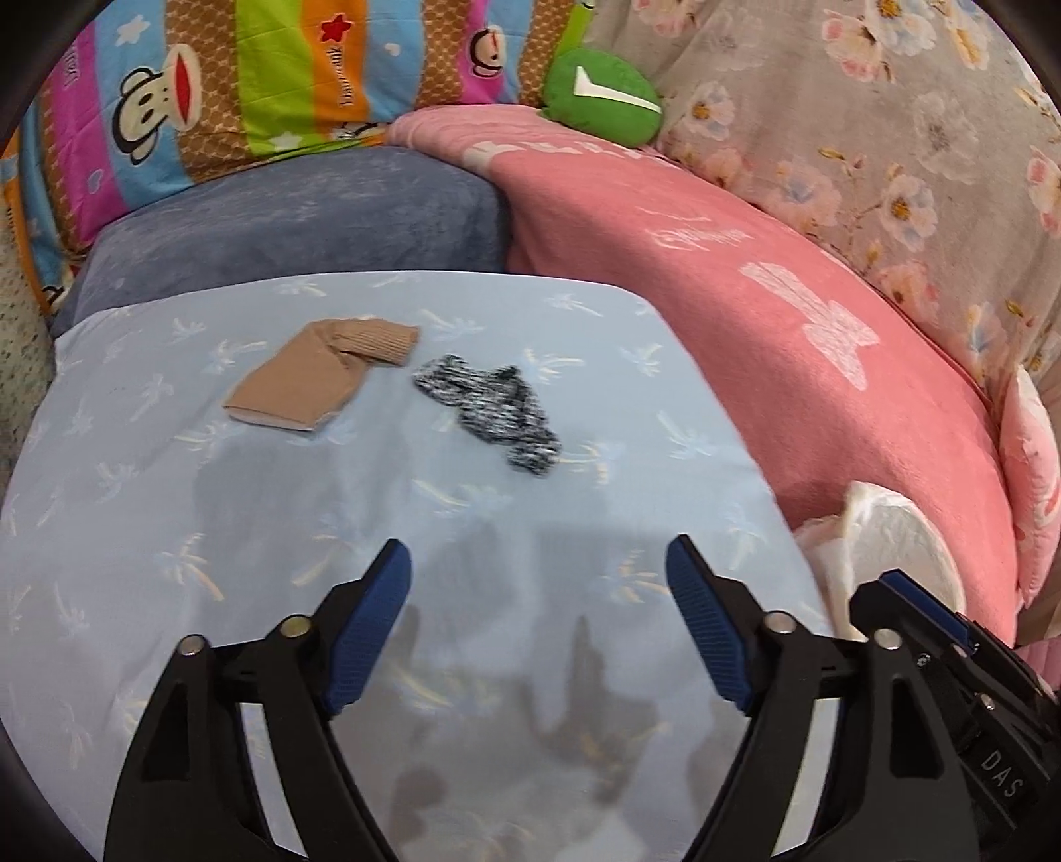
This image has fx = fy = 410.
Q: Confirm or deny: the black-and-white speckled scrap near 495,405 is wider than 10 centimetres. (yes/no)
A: No.
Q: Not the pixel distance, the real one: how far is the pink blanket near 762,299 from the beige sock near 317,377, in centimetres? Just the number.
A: 44.4
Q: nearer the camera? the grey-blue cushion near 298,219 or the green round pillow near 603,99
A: grey-blue cushion
